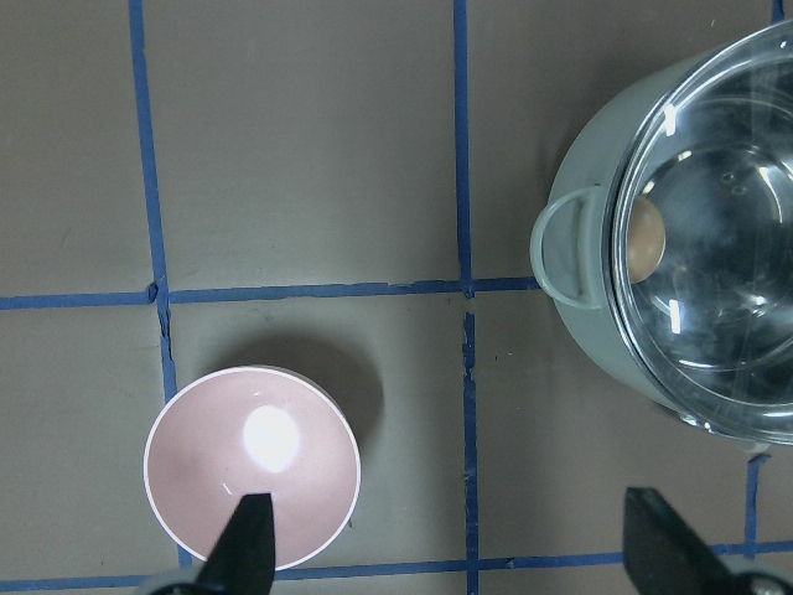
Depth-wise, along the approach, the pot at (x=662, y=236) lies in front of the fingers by 24 centimetres.
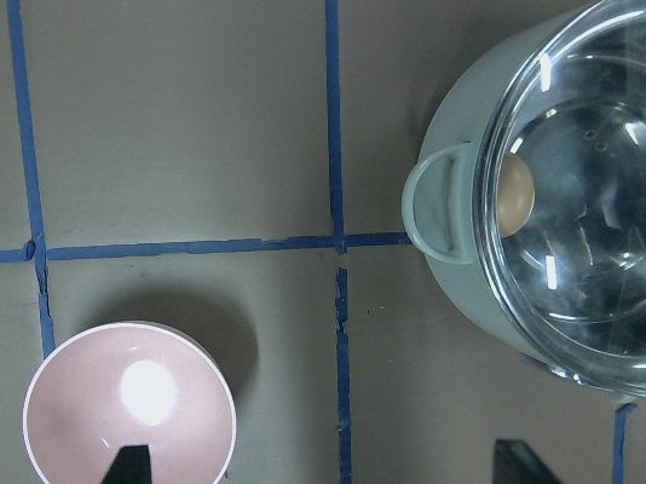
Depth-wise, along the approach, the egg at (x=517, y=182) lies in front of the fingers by 23 centimetres.
